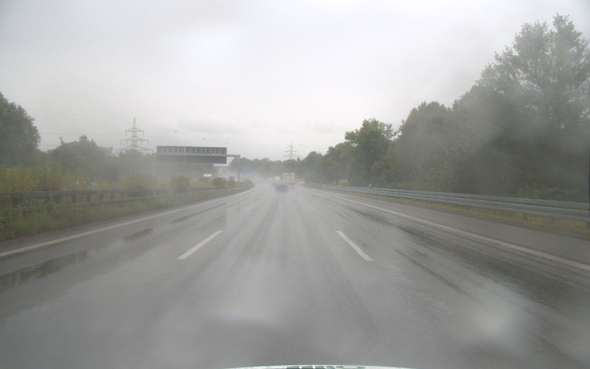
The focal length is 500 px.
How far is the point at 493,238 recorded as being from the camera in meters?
13.8

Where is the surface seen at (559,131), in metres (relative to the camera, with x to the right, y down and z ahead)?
(19.67, -3.60, 37.56)

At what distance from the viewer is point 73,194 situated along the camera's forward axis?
1727 centimetres

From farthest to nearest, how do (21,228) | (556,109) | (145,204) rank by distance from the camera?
(556,109) > (145,204) > (21,228)

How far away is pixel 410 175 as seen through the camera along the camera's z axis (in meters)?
65.5

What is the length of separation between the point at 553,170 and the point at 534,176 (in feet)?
4.50

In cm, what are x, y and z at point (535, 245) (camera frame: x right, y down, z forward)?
(581, 150, 1224)

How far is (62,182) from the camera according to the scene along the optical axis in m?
16.6

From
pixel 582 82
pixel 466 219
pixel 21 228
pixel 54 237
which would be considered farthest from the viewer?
pixel 582 82

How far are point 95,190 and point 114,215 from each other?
1.41m

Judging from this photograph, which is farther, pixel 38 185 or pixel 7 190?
pixel 38 185

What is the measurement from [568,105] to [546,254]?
23709 mm

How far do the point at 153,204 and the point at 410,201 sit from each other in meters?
17.6

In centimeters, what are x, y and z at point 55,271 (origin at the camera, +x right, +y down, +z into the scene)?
(-800, 280, 1625)

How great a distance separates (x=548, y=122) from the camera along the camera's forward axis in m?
35.5

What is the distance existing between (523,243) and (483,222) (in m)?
6.09

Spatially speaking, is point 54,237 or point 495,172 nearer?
point 54,237

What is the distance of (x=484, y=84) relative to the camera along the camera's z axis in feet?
129

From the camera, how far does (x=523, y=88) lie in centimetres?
3377

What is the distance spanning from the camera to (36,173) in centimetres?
1599

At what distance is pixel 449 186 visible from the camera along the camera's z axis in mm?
38624

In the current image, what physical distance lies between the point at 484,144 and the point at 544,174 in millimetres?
4768

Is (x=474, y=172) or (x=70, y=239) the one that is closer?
(x=70, y=239)
